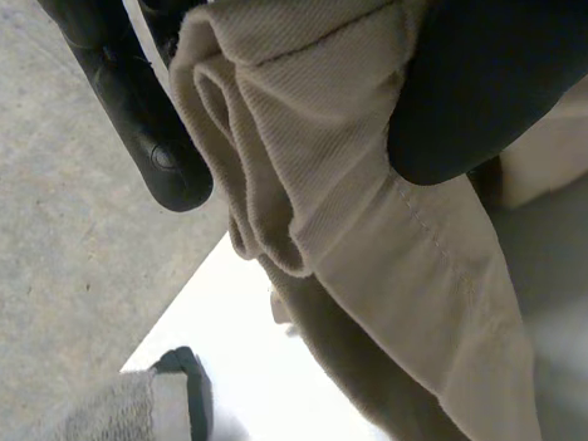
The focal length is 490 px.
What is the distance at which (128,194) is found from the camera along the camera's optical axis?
0.652 m

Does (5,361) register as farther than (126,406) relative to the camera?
Yes

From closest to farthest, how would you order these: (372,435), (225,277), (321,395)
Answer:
(372,435), (321,395), (225,277)

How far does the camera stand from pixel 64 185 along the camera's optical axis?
0.620 m

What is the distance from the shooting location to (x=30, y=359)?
0.621 meters

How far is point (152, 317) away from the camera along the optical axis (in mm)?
677

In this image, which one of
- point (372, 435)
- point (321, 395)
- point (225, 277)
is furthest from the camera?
point (225, 277)

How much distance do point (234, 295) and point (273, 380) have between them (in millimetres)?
170

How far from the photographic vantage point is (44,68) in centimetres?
60.1

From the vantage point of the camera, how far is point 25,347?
2.027 ft

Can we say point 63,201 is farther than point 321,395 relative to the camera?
Yes

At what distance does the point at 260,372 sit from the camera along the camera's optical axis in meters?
0.378

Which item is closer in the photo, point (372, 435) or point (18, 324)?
point (372, 435)

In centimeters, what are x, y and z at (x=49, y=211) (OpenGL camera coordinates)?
(-30.1, 1.1, -61.6)

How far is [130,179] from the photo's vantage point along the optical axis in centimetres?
65.1

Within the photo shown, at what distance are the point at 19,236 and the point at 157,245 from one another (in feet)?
0.536

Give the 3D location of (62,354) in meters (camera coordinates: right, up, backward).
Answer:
(-0.291, -0.168, -0.635)

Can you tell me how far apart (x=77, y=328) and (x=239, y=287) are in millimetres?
257

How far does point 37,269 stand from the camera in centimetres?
61.6

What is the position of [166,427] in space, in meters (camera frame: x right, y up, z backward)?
(-0.067, -0.108, -0.265)

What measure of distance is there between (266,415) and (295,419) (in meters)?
0.031

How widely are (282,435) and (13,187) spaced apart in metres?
0.469

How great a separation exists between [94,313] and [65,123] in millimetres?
243
